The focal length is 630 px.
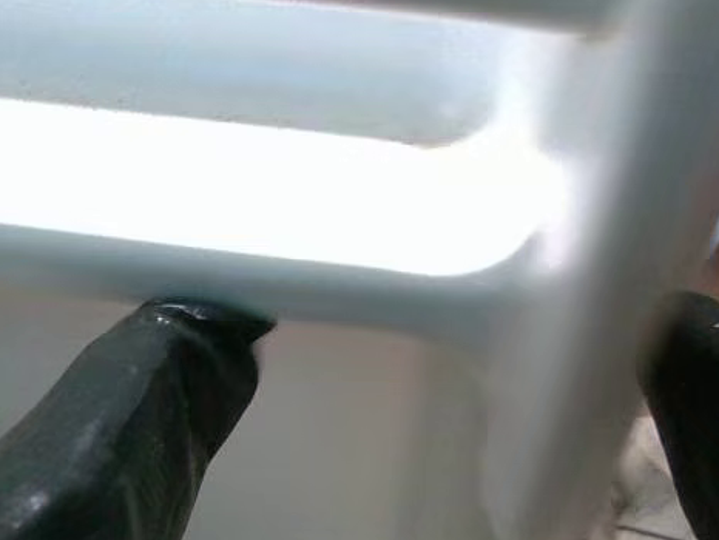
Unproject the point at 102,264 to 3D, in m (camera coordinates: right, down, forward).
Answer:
(-0.034, -0.001, 0.085)

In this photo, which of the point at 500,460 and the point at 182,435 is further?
the point at 500,460

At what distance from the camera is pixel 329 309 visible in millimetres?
81

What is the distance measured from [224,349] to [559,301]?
0.044 meters

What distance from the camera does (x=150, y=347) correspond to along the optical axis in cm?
7.2

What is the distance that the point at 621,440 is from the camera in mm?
91

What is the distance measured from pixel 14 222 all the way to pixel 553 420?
79 millimetres

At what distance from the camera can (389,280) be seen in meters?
0.080

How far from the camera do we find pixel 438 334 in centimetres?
8.1

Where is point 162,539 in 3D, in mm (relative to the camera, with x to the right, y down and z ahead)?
(-21, 29, 68)

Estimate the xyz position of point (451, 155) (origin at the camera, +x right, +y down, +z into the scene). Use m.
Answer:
(0.014, -0.018, 0.097)

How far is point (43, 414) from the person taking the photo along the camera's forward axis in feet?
0.206

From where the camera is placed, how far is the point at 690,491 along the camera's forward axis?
0.082 m

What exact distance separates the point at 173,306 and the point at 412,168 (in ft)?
0.131

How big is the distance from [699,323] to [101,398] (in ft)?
0.234

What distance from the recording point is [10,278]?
0.283 ft

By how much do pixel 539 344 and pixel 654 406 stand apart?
19 mm

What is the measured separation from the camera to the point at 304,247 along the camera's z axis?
0.273 feet

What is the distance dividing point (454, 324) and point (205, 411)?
33 mm
